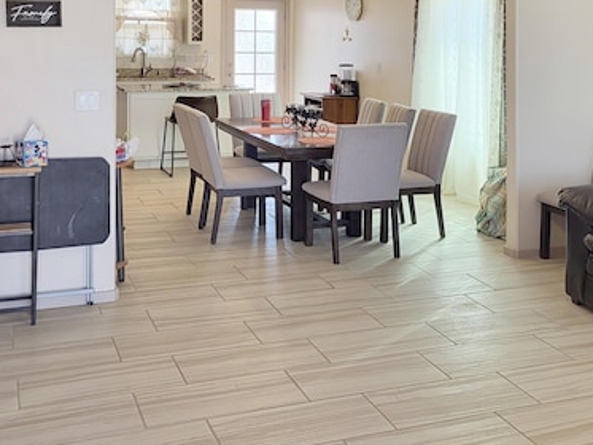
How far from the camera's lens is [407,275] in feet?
18.4

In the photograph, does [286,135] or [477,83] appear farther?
[477,83]

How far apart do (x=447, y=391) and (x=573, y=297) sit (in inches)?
62.8

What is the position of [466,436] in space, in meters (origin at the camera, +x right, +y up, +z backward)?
(0.67, -0.84, -3.29)

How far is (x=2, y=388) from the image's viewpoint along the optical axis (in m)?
3.80

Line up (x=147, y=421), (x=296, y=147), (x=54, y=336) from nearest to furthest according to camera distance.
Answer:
(x=147, y=421)
(x=54, y=336)
(x=296, y=147)

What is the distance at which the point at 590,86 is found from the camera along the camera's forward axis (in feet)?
19.5

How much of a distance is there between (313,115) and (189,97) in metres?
3.38

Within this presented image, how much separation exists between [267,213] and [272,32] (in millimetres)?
5140

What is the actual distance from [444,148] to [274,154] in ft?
4.41

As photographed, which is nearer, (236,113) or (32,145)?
(32,145)

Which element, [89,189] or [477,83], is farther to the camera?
[477,83]

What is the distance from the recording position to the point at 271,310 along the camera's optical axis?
16.0ft

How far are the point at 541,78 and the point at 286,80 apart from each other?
22.2 feet

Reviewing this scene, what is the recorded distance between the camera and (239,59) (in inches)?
467

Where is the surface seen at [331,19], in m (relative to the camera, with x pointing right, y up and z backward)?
(0.45, 2.62, -10.90)

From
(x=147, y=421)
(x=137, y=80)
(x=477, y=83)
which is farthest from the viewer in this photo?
(x=137, y=80)

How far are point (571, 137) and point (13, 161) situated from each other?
374cm

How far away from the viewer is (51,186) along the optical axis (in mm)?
4778

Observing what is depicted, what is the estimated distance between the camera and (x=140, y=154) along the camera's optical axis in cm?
1004

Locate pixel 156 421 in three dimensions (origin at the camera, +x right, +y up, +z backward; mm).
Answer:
(-563, -806, -3451)

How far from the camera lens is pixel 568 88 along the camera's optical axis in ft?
19.3

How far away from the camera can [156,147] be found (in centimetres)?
1009
